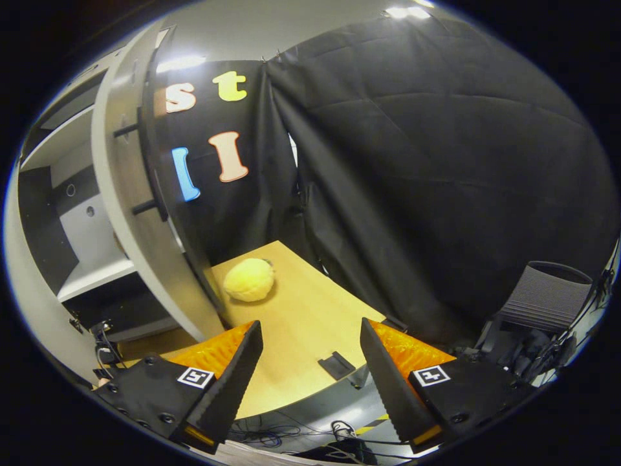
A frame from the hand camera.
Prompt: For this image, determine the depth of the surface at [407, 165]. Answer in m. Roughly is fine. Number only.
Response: 0.61

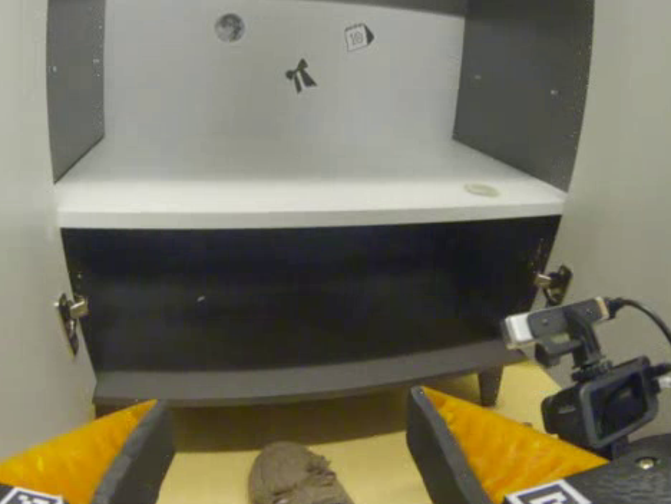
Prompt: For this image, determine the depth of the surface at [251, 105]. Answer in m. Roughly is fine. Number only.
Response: 0.54

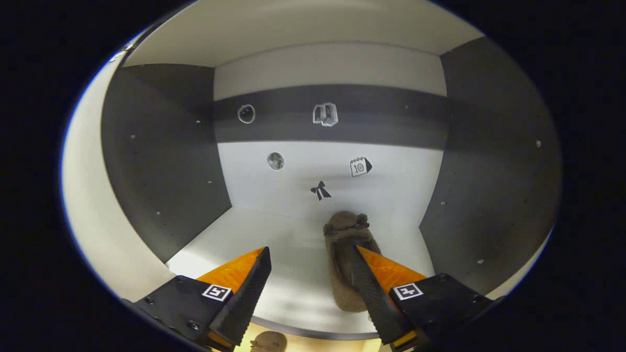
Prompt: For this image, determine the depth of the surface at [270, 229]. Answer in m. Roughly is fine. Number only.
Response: 0.35

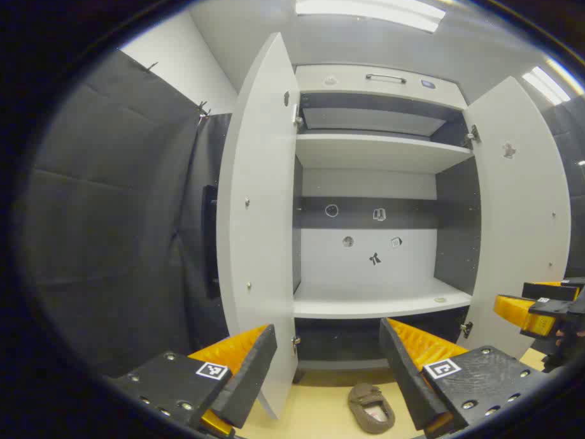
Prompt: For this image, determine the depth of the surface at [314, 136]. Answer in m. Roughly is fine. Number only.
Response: 0.49

